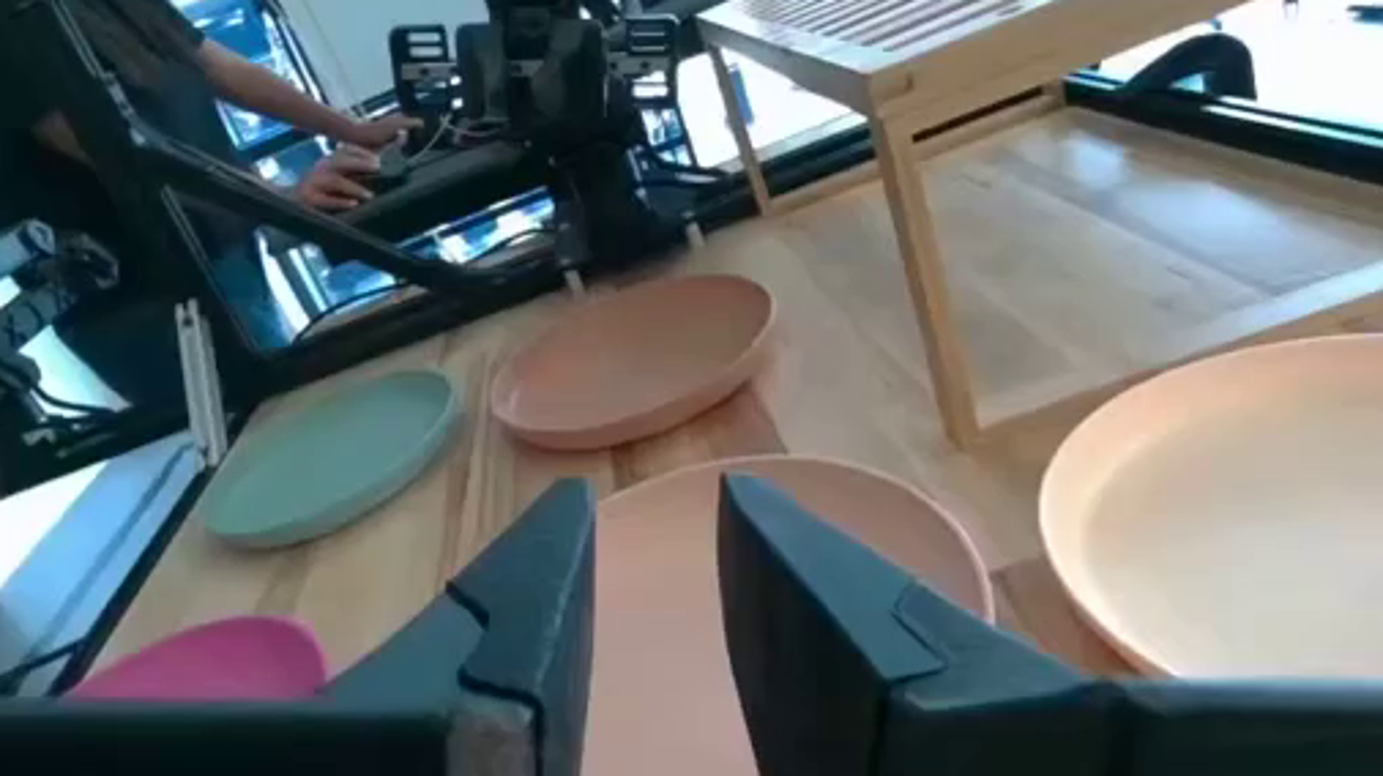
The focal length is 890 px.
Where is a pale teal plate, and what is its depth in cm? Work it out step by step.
Pixel: (326, 463)
Edges: (206, 518), (460, 409)
Size in the image = sqrt((460 - 206)^2 + (518 - 409)^2) = 276 px
True size ≈ 19.0 cm
Distance = focal length * true size / size in the image = 890 * 19.0 / 276 = 61.3 cm
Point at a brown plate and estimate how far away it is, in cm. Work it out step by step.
Pixel: (649, 356)
Edges: (496, 409), (771, 318)
Size in the image = sqrt((771 - 496)^2 + (409 - 318)^2) = 290 px
True size ≈ 18.4 cm
Distance = focal length * true size / size in the image = 890 * 18.4 / 290 = 56.5 cm
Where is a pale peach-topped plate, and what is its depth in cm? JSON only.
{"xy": [1239, 482], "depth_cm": 30.9}
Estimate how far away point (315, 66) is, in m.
3.341
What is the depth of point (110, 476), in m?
0.783
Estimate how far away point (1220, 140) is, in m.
0.542
